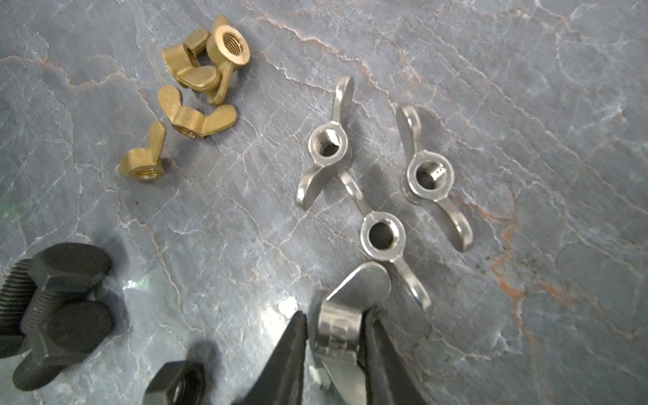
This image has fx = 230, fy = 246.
[request] Which is more close to camera, the surface at (96,292) or the surface at (527,291)?
[reply] I'd say the surface at (527,291).
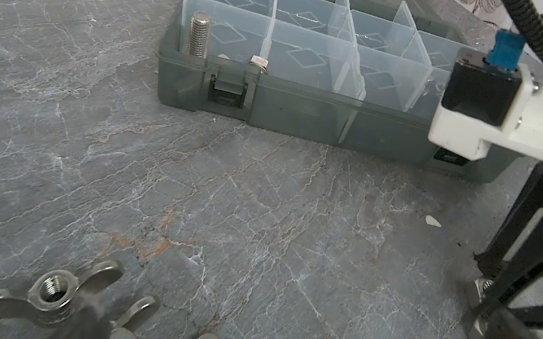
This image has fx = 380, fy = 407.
[request] Which is more close to camera, the surface at (478,105) or the surface at (348,13)?
[reply] I'd say the surface at (478,105).
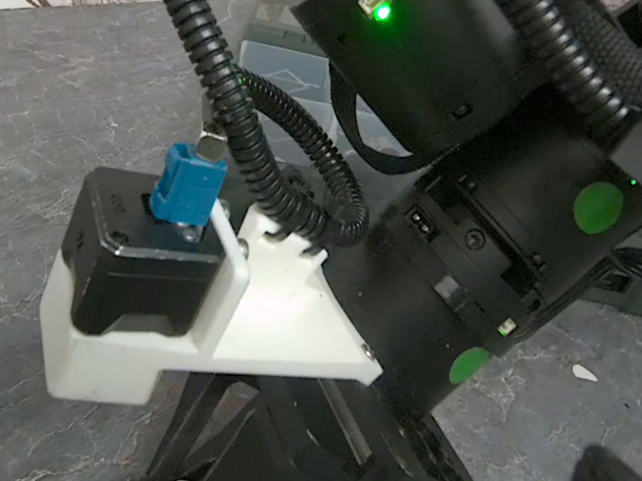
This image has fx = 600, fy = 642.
[request] Which is more close to camera, the surface at (18,429) or the surface at (130,375)?
[reply] I'd say the surface at (130,375).
